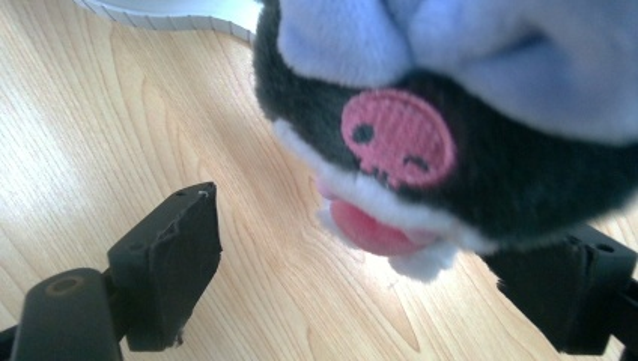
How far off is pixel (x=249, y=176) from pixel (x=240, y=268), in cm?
Just about 5.3 cm.
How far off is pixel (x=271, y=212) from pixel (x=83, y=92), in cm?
Just about 11.8 cm.
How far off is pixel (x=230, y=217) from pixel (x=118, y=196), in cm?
Just about 6.1 cm.
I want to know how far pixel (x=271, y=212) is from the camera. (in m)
That's 0.190 m.
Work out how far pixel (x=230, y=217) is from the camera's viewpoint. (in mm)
Somewhere near 186 mm.
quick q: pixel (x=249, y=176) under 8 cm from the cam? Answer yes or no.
No
